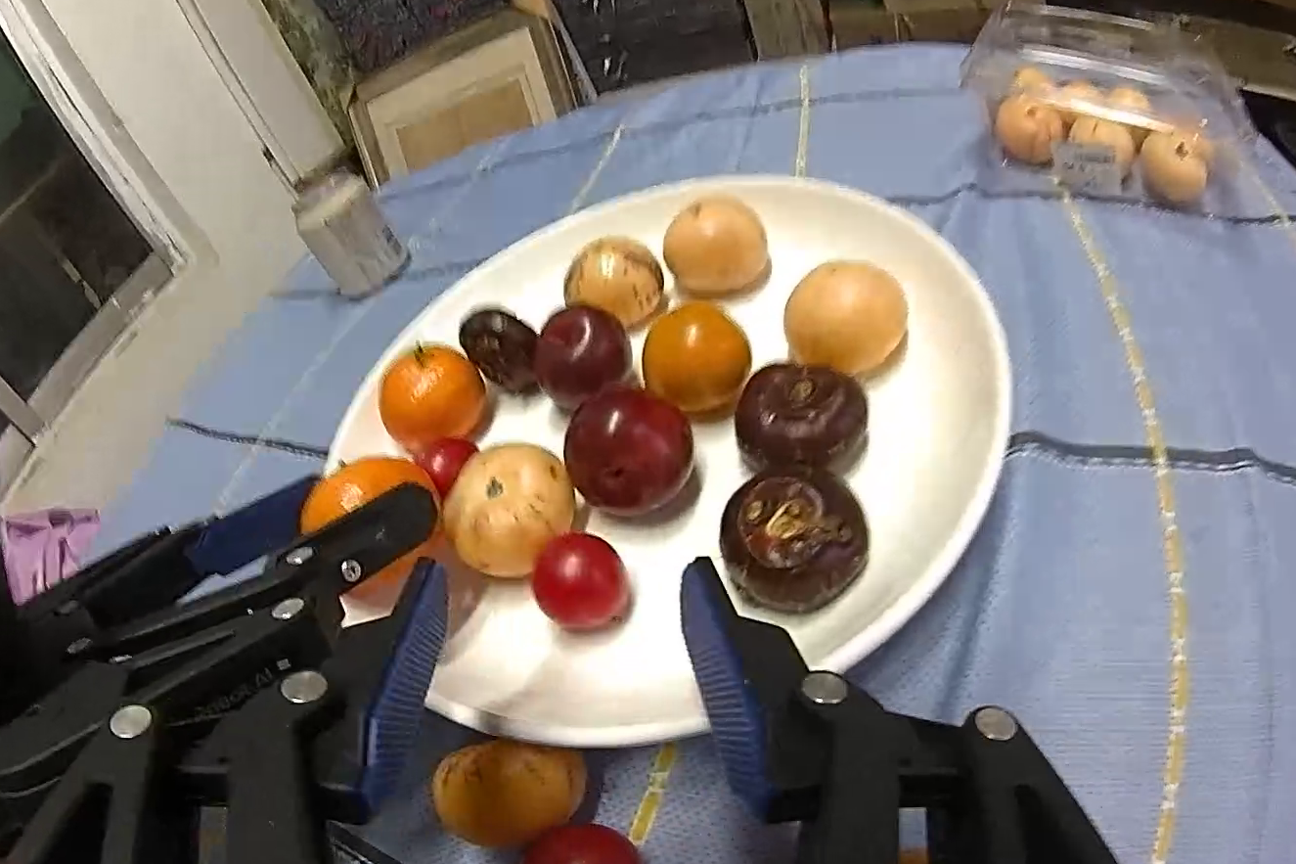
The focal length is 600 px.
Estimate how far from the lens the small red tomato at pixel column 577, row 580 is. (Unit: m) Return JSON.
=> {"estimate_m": 0.160}
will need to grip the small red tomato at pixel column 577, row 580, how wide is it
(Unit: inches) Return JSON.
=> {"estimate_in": 1.0}
